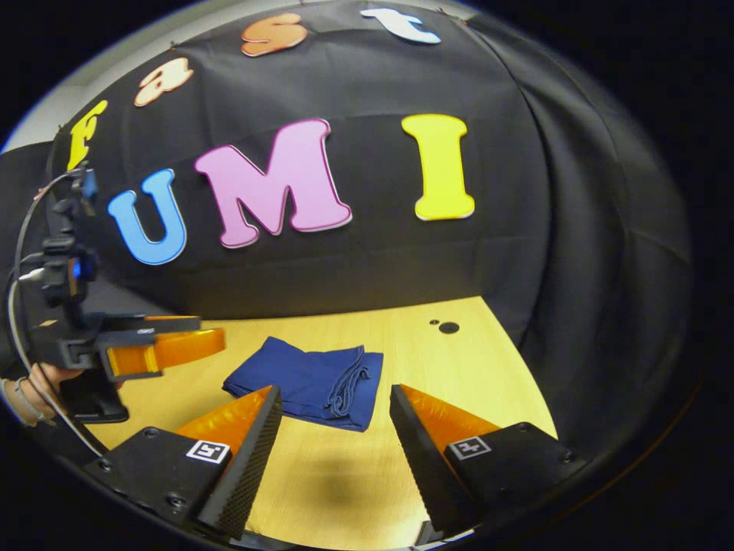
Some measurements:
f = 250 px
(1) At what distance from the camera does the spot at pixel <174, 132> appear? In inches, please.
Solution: Maybe 15.4 in.
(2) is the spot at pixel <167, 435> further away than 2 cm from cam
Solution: yes
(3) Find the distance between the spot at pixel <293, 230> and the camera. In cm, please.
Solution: Its depth is about 58.7 cm.
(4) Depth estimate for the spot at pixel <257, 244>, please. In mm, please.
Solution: That's 598 mm.
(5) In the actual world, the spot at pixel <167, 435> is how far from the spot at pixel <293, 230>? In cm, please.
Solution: 58.4 cm or so.
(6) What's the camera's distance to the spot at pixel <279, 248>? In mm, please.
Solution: About 610 mm from the camera.
